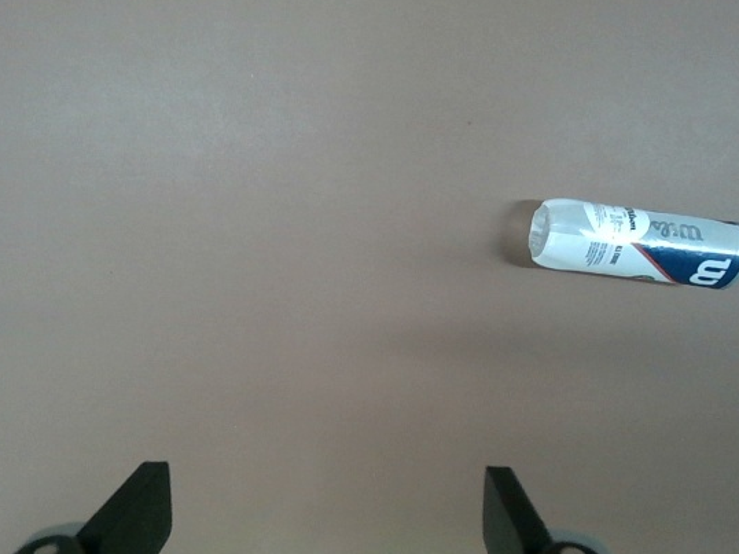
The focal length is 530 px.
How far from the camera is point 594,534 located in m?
0.690

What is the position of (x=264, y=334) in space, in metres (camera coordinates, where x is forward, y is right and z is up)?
(0.628, -0.125, -0.069)

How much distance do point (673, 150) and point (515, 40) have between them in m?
0.218

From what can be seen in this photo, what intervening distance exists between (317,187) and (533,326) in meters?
0.302

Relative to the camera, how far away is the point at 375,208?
60.7 cm

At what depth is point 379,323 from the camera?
2.068ft

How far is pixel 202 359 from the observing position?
631 mm

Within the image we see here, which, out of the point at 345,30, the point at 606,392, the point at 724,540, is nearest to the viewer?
the point at 345,30

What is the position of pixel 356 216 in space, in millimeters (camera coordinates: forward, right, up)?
(607, -15, 68)

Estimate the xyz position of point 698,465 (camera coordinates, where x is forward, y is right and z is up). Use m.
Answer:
(0.677, 0.423, -0.242)

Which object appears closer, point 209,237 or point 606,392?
point 209,237

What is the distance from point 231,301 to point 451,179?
11.37 inches

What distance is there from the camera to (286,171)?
59.6 cm

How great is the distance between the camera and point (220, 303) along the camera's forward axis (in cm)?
62.0

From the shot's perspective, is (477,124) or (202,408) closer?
(477,124)

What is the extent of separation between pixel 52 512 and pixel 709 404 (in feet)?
2.772

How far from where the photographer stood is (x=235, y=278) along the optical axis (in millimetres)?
615

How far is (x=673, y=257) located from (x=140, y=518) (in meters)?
0.571

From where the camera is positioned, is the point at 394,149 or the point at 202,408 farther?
the point at 202,408

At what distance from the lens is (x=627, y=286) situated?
0.633 m

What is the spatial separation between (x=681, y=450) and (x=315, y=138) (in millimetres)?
597

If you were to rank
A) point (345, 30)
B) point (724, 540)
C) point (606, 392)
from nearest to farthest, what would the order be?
point (345, 30), point (606, 392), point (724, 540)

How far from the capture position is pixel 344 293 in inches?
24.51
